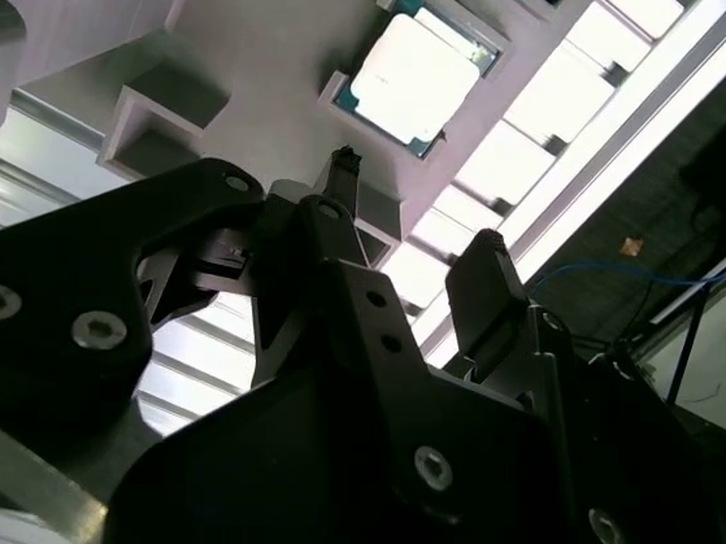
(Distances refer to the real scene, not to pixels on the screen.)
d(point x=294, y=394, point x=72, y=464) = 2.9 cm.
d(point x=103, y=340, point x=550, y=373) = 7.8 cm.
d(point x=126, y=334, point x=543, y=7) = 18.4 cm.
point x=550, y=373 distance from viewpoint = 10.1 cm.
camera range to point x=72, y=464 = 6.1 cm.
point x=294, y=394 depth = 7.7 cm.
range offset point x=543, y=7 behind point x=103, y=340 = 11.6 cm.
